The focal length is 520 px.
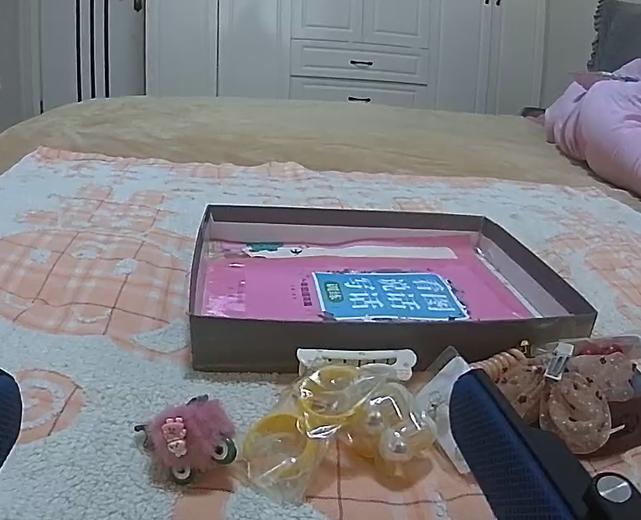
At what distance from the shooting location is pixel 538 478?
0.256 ft

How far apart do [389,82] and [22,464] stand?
2.877 m

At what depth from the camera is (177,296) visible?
0.405 metres

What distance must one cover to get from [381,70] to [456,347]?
106.20 inches

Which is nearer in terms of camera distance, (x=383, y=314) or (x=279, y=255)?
(x=383, y=314)

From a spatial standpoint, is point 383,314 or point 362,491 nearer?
point 362,491

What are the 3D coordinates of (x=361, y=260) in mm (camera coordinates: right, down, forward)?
(41, 0, 510)

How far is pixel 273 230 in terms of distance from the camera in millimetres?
522

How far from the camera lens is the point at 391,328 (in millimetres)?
325

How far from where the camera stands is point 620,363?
26.3 cm

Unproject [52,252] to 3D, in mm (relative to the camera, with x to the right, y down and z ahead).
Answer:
(-250, -6, 444)

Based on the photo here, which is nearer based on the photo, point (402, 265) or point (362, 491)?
point (362, 491)

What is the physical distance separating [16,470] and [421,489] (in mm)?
199

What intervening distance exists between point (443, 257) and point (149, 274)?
294mm

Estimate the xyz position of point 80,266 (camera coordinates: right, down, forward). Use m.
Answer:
(-0.209, 0.007, 0.424)

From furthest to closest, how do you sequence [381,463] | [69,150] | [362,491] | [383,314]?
[69,150] > [383,314] > [381,463] > [362,491]

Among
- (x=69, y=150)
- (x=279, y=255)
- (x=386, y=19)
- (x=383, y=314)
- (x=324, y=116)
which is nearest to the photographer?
(x=383, y=314)

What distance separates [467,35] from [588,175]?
2022 millimetres

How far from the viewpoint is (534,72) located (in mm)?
2887

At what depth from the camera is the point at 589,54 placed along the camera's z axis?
242.3 cm

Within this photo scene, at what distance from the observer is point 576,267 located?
0.528m

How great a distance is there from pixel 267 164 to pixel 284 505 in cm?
64.3

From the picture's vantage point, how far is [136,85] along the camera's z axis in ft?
10.097
